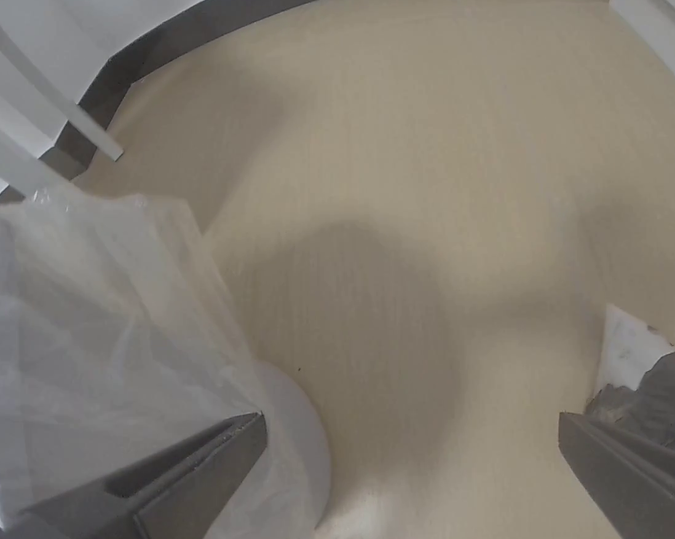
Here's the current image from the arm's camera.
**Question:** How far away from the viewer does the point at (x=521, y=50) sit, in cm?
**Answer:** Depth: 32.7 centimetres.

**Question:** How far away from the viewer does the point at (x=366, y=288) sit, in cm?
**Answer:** Depth: 28.5 centimetres.

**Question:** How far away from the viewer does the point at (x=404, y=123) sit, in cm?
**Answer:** Depth: 34.0 centimetres.

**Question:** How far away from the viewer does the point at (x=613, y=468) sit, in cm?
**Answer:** Depth: 5.0 centimetres.

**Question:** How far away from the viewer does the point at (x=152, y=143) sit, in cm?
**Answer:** Depth: 52.9 centimetres.

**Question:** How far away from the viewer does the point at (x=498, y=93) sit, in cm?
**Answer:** Depth: 31.2 centimetres.

